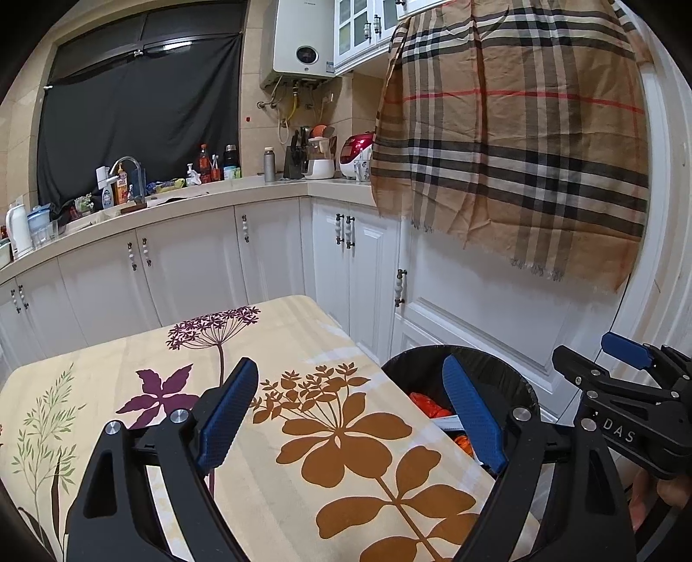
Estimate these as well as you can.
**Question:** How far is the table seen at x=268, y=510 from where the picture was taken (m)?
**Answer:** It's roughly 0.152 m from the lens.

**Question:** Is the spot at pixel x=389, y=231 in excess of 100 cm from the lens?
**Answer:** No.

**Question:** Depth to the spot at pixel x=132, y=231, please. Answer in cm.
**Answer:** 76.3 cm.

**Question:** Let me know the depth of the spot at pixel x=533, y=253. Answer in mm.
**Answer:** Its depth is about 373 mm.

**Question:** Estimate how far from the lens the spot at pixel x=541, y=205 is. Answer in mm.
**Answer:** It's 333 mm away.

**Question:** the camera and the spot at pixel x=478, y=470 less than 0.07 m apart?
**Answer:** No.

